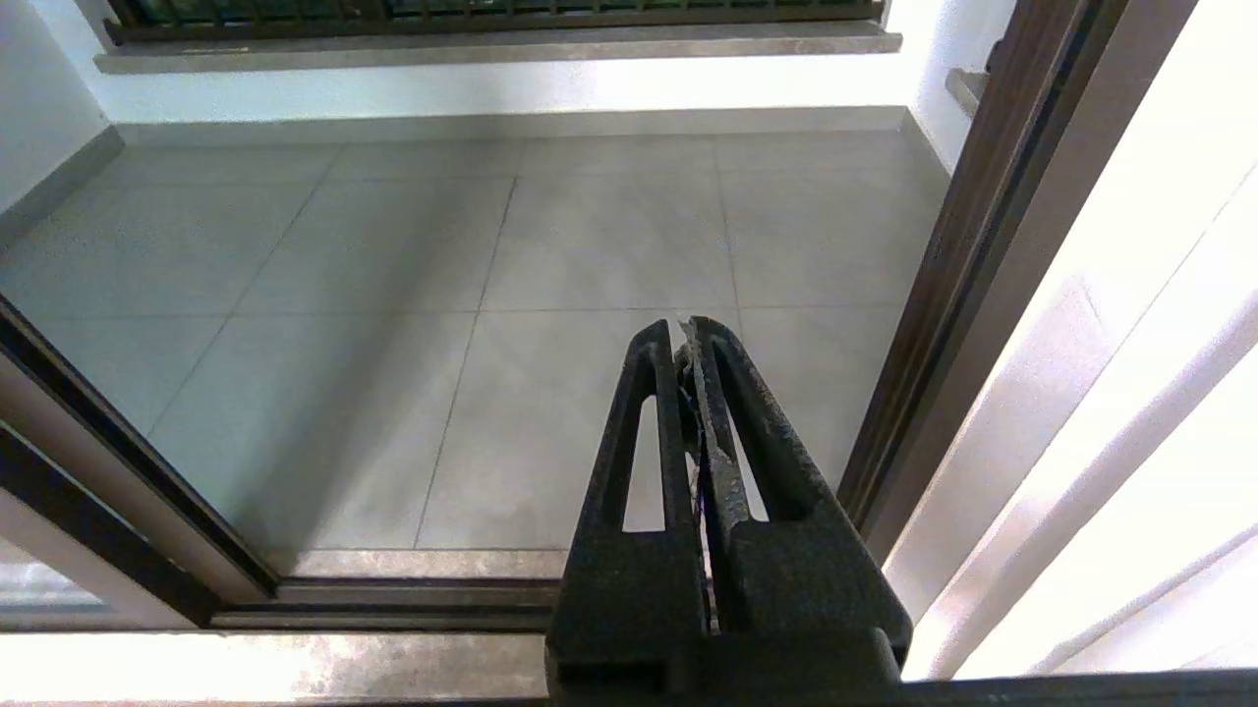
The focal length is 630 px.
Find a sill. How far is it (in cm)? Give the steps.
Pixel: (792, 37)
Edges: (95, 58), (900, 35)
Apparent span = sqrt((900 - 95)^2 + (58 - 35)^2) = 805 px
Actual span: about 241.3 cm
Distance from the camera = focal length * actual span / apparent span = 630 * 241.3 / 805 = 188.8 cm
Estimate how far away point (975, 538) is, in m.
0.57
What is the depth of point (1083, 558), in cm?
45.0
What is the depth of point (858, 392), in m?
1.27
